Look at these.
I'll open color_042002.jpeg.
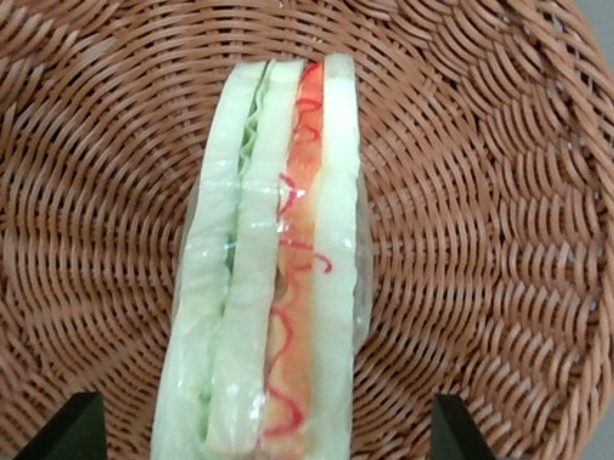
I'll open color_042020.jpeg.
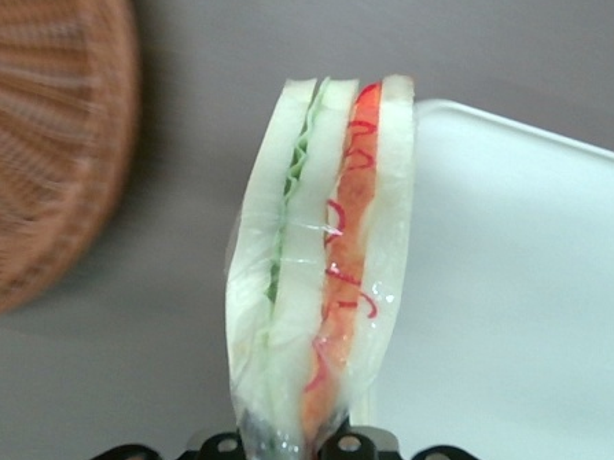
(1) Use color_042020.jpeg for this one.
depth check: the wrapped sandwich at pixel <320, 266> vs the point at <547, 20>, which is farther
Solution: the point at <547, 20>
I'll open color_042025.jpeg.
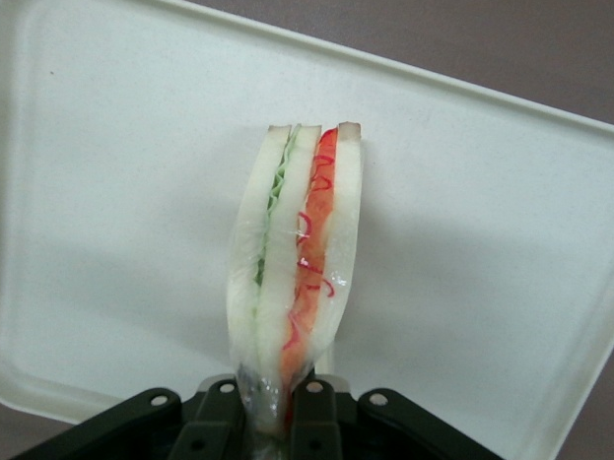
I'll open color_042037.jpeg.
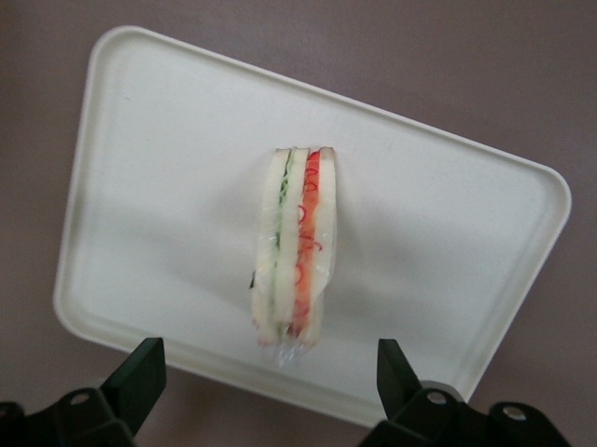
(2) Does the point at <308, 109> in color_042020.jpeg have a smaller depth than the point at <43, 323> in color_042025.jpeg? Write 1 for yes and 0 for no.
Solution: 1
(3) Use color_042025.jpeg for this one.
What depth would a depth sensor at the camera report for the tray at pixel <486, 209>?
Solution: 0.219 m
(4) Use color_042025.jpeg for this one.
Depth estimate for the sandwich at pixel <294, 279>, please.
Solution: 0.143 m
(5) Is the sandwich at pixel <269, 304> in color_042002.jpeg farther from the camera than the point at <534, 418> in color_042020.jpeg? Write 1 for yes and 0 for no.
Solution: 0
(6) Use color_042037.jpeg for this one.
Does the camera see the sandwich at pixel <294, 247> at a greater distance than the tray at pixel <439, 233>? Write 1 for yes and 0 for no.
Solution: 0
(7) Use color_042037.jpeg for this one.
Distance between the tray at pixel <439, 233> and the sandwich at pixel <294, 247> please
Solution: 0.133 m
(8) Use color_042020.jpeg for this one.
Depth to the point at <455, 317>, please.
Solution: 0.330 m
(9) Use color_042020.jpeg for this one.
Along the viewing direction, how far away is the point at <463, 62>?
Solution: 0.290 m
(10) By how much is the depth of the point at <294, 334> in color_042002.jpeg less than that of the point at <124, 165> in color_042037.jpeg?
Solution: 0.151 m
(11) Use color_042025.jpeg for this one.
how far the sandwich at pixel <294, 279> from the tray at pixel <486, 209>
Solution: 0.135 m
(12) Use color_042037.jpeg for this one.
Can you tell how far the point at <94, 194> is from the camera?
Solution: 0.302 m
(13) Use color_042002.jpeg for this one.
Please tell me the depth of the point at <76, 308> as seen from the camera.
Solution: 0.246 m
